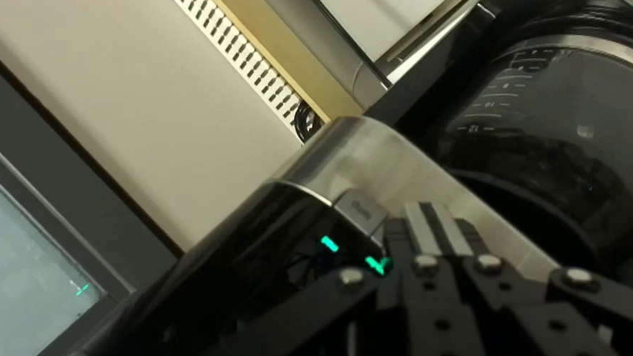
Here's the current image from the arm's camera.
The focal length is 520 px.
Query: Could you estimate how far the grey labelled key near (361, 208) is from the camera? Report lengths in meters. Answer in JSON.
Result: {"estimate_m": 0.177}
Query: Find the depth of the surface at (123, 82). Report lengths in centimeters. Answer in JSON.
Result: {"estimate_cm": 54.9}
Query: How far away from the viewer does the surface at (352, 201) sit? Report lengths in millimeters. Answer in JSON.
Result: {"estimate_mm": 178}
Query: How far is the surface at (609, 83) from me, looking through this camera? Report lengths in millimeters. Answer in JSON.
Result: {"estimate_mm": 271}
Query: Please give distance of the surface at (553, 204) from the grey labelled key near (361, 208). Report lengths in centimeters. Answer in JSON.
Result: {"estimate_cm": 11.9}
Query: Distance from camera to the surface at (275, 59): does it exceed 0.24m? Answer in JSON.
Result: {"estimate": true}
